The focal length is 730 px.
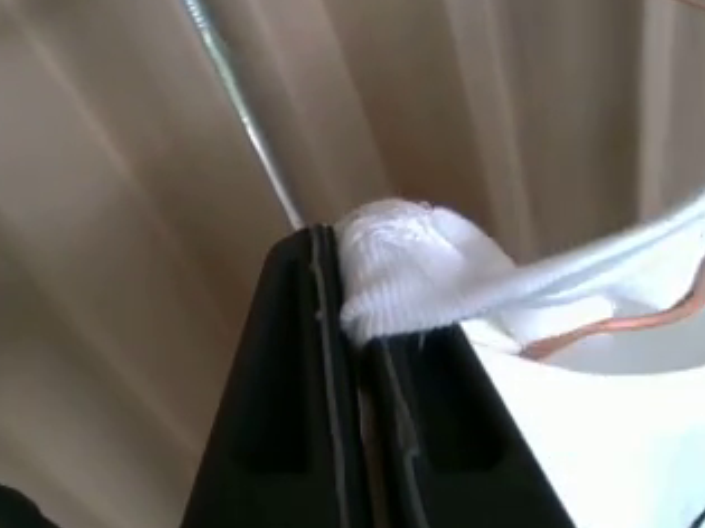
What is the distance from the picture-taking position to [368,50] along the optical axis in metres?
0.689

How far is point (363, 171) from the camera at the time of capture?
0.762 m

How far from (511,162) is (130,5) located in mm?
481

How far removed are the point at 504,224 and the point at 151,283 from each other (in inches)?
16.31

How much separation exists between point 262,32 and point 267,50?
15mm

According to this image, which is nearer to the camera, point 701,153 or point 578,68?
point 578,68

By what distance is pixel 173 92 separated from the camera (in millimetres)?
626

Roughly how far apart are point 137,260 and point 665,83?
0.604 m

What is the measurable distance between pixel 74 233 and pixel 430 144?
0.370 metres

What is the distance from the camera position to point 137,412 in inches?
33.41

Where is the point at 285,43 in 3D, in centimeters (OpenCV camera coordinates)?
(-5.9, -18.7, 61.8)

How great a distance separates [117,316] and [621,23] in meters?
0.582

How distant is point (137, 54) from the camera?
595 mm

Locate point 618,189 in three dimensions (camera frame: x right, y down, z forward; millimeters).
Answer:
(313, -89, 904)

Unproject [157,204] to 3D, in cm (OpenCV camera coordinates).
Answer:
(-20.3, -6.2, 73.7)

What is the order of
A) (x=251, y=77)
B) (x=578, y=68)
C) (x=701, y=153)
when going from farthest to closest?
(x=701, y=153) > (x=578, y=68) > (x=251, y=77)

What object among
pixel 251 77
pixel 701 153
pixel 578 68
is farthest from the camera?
pixel 701 153

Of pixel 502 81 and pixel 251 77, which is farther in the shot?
pixel 502 81

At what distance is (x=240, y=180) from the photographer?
69.9 cm

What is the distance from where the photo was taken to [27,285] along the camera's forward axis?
0.666 m

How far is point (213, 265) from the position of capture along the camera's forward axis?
2.658 feet

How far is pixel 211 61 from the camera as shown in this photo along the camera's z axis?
605 millimetres
